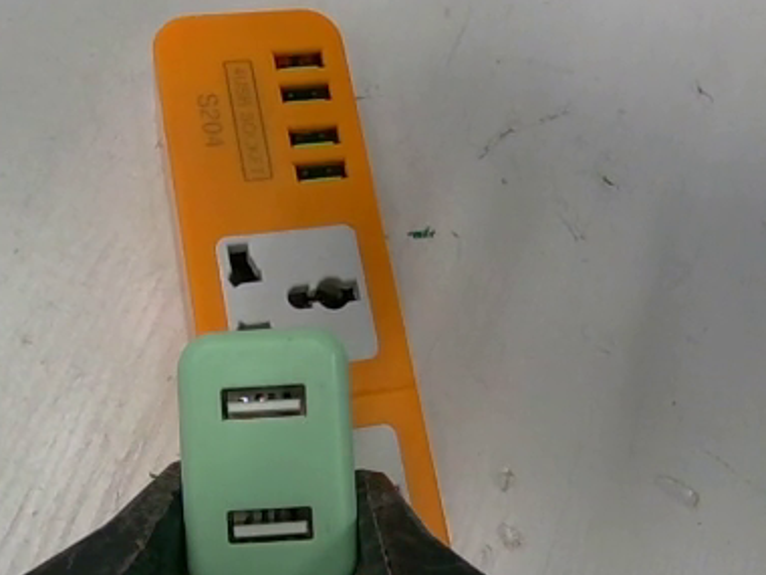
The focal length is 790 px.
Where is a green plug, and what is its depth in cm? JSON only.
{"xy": [269, 467], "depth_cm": 11.6}
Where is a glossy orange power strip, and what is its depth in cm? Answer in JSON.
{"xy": [232, 73], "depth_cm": 19.5}
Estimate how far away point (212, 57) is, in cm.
19.6
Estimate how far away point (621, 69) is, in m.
0.254
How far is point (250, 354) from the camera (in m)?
0.117
